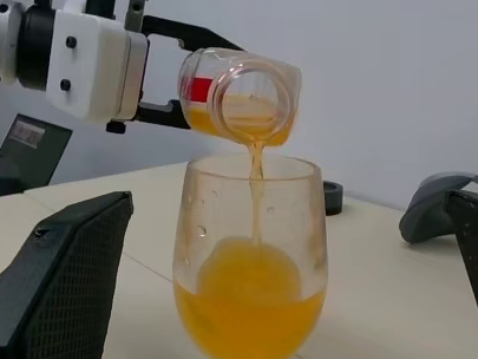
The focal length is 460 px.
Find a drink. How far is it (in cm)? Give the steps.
Position in the image: (249, 318)
Opposite edges: (204, 263), (294, 350)
Size in the image = √((294 − 204)² + (350 − 263)²) = 125 px
True size ≈ 5.5 cm
Depth = focal length × true size ÷ size in the image = 460 × 5.5 ÷ 125 = 20.2 cm
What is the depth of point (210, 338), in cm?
19.1
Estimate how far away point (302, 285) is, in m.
0.19
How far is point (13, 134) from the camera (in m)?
0.94
